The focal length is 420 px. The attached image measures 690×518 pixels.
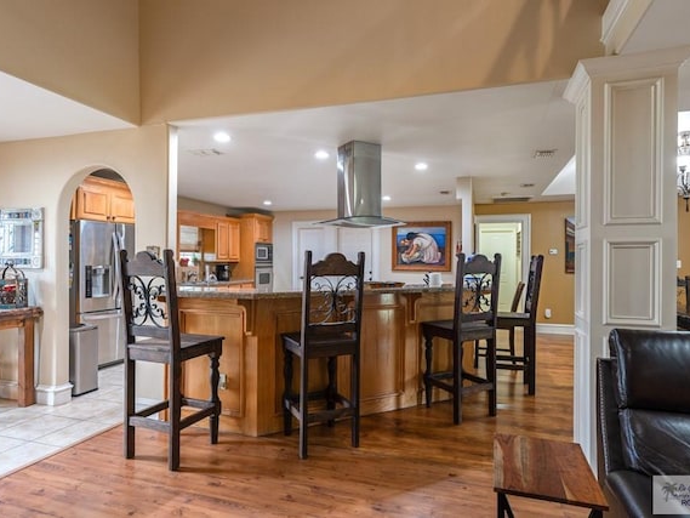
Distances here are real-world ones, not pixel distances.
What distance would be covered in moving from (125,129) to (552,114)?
3.19m

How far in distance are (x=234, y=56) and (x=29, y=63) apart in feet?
4.02

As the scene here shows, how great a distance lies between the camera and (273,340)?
2.94 m

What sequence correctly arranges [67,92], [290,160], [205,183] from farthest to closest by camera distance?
[205,183] > [290,160] > [67,92]

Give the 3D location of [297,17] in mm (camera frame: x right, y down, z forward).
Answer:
(-321, -1647, 2868)

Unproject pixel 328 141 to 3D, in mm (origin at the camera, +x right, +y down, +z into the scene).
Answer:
(-146, -1029, 3671)

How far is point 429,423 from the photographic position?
10.2 ft

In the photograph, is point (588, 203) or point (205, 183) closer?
point (588, 203)

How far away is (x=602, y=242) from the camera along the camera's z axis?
215 cm

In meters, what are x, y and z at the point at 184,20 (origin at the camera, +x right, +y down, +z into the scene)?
(-1.19, -1.78, 3.16)

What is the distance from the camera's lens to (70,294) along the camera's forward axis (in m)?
4.22

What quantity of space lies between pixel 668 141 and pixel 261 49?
255 cm

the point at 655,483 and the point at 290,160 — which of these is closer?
the point at 655,483

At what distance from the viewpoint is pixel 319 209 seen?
807 centimetres

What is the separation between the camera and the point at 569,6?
2.33 m

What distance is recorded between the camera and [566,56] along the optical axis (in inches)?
91.7

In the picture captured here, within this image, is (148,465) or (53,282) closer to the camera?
(148,465)

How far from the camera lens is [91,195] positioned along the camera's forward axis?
440 centimetres

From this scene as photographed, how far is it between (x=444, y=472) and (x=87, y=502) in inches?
73.1

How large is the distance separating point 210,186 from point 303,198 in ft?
5.14

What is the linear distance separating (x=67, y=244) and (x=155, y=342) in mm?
1757

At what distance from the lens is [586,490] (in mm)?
1281

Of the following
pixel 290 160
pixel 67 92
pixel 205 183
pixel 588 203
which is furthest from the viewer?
pixel 205 183
